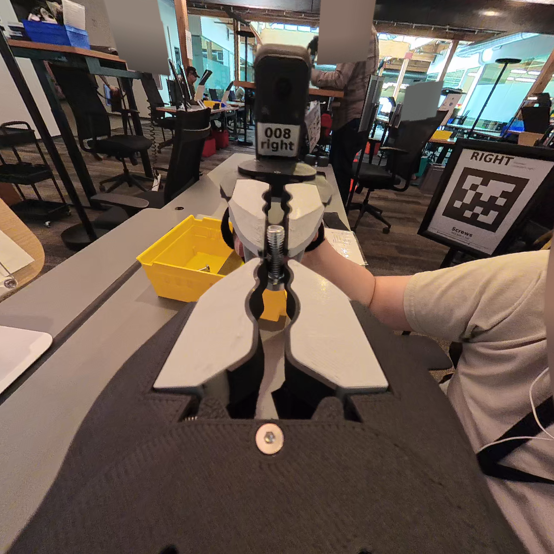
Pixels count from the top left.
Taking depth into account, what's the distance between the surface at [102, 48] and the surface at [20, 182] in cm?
Roughly 134 centimetres.

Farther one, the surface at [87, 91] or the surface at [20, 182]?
The surface at [87, 91].

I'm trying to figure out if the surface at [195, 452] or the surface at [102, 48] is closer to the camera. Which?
The surface at [195, 452].

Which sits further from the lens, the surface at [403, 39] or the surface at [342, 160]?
The surface at [403, 39].

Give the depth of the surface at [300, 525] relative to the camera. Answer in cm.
Roughly 4 centimetres.

